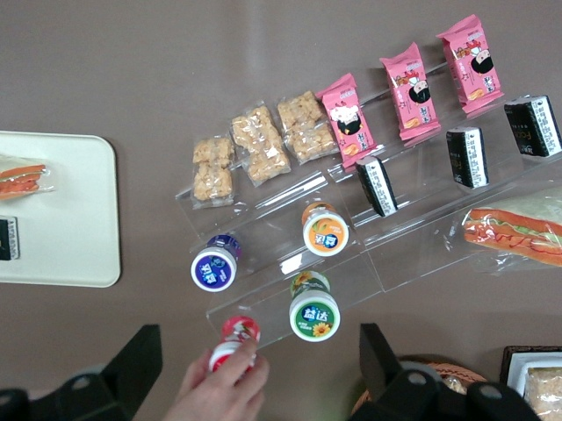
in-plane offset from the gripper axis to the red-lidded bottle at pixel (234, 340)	left 5 cm, down 13 cm
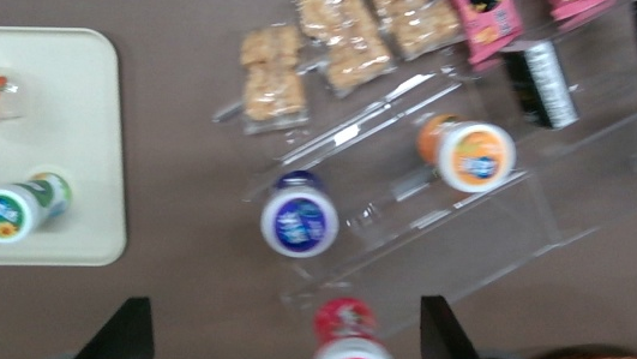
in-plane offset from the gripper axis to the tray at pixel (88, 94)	left 25 cm, up 6 cm
